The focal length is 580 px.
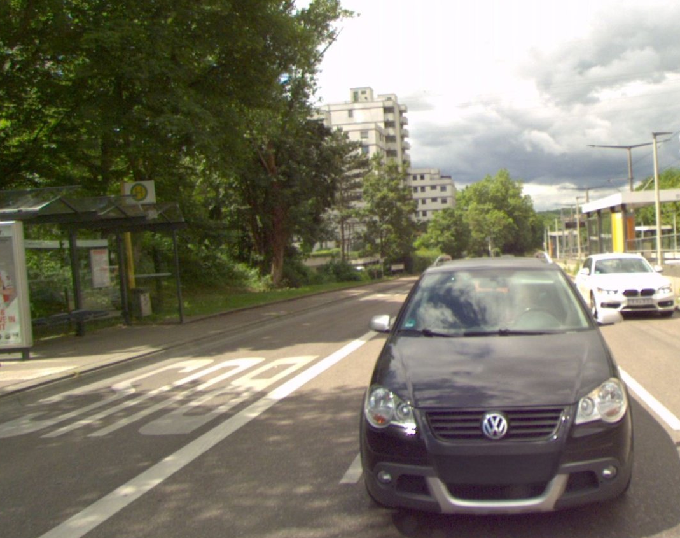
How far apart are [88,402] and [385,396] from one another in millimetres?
5967

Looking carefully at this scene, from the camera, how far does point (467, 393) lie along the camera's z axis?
3304 mm

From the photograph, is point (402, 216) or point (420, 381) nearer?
point (420, 381)

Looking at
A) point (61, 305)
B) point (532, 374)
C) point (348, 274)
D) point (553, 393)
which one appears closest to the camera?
point (553, 393)

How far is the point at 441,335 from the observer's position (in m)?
5.04

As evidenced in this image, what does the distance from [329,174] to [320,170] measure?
23.0 inches

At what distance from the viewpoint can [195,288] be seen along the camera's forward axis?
85.1 feet

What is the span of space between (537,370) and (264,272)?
27465 millimetres

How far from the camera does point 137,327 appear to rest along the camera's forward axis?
15493 mm

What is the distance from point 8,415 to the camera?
774 centimetres

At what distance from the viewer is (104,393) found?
352 inches

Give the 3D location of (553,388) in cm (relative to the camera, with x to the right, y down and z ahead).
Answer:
(124, 69, 315)

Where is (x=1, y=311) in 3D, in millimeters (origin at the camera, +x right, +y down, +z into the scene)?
(-4977, 653, 10631)

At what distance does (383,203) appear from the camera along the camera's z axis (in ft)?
146

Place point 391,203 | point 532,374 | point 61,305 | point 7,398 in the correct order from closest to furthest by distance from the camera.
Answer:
point 532,374, point 7,398, point 61,305, point 391,203

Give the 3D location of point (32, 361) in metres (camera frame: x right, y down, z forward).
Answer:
(-4.95, 1.56, 11.53)

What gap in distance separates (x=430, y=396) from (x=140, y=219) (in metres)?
10.9

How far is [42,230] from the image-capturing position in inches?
478

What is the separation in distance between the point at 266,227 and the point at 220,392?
68.3ft

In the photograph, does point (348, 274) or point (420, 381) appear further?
point (348, 274)

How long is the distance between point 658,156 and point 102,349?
15.0m

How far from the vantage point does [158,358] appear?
10599mm
